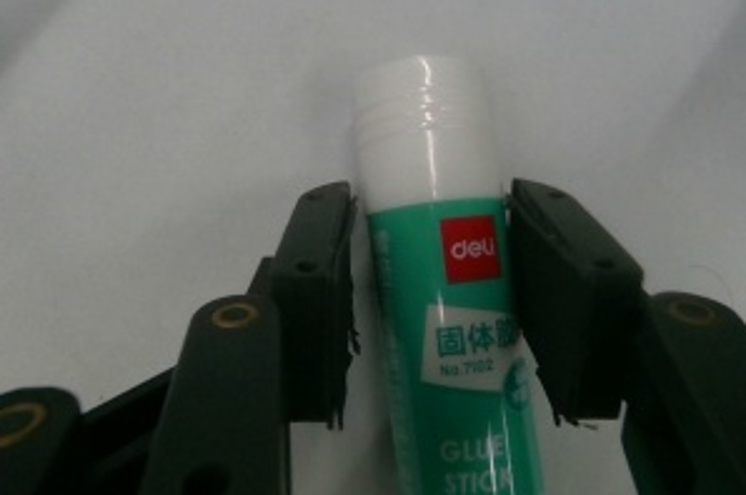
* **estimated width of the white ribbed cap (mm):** 21
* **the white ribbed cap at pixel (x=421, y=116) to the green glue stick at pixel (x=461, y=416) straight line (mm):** 45
